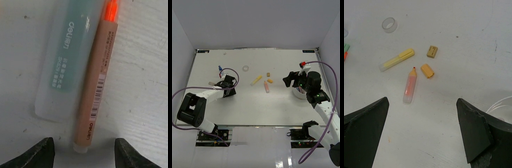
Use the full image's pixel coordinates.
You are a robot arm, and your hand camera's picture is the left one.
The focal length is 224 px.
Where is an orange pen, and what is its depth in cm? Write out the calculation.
Pixel: (97, 81)
Edge pixels: (88, 62), (108, 67)
Span in pixels = √((108 − 88)² + (67 − 62)²) = 21 px
Physical span ≈ 1.2 cm
Depth = focal length × physical span ÷ span in pixels = 224 × 1.2 ÷ 21 = 12.8 cm
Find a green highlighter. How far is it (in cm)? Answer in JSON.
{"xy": [64, 58], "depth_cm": 12.5}
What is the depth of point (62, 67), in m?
0.127
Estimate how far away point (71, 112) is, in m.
0.141
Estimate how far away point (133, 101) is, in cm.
14.5
